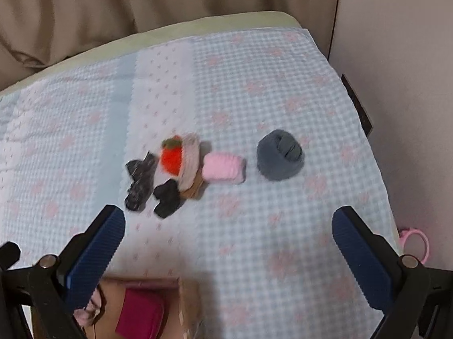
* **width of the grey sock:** 8.6 cm
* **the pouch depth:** 29.0 cm
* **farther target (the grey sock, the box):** The grey sock
